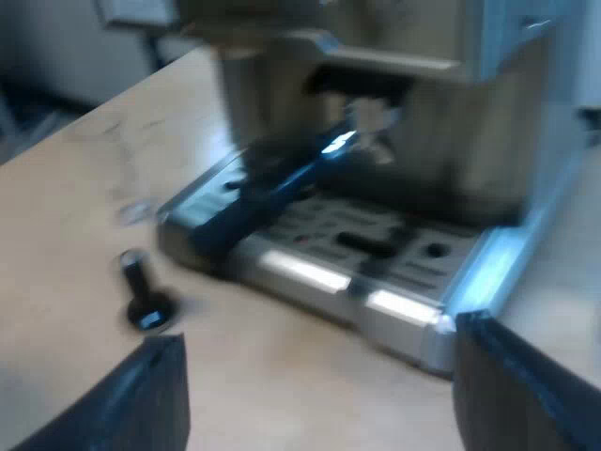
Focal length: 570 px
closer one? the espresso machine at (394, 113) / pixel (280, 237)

the espresso machine at (394, 113)

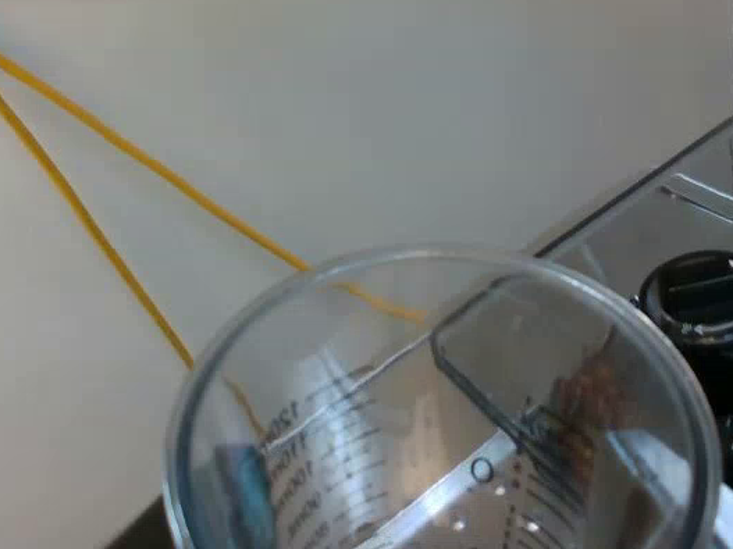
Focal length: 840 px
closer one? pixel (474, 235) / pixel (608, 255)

pixel (608, 255)

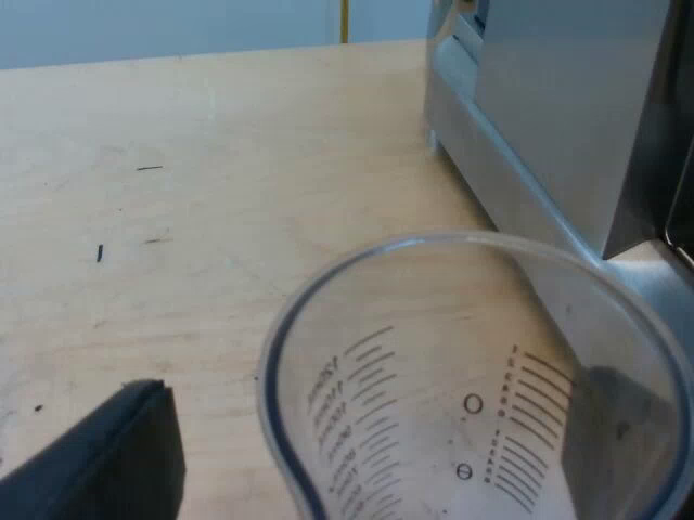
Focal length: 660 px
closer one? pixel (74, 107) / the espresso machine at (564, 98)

the espresso machine at (564, 98)

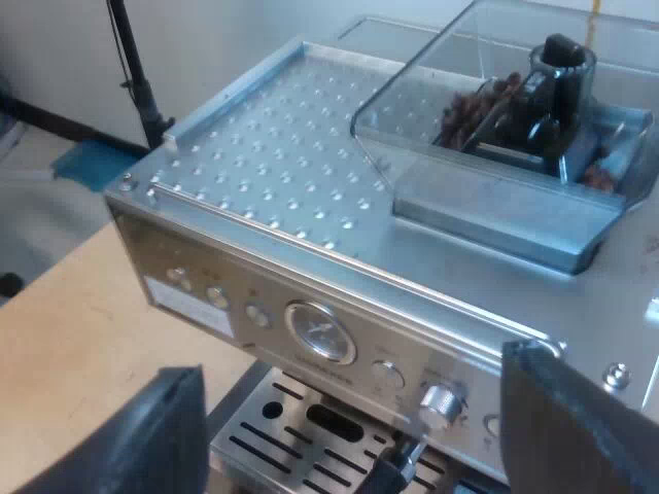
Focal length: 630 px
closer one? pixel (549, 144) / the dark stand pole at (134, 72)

pixel (549, 144)

